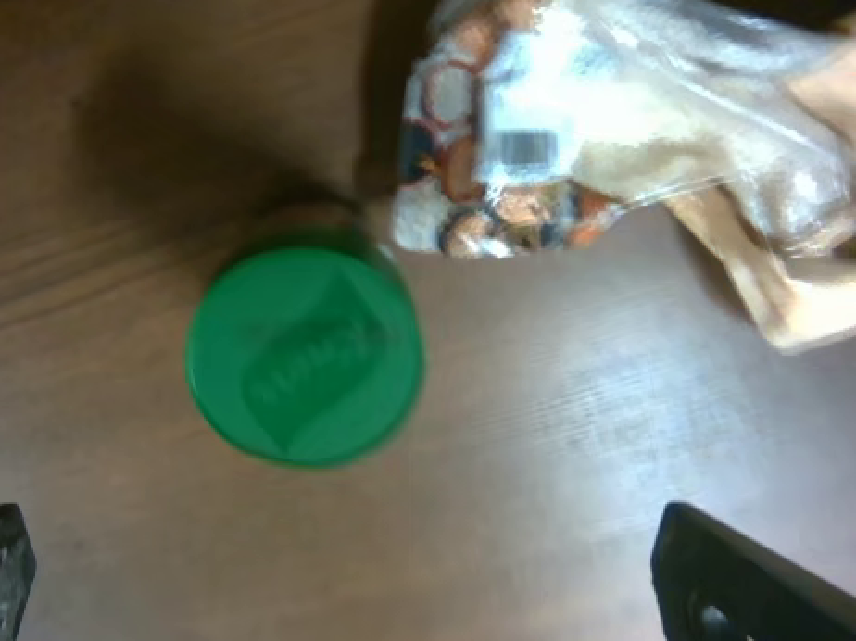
### Is the gap between the fingertips and the green-lidded jar smaller than 1 inch? True or false?
false

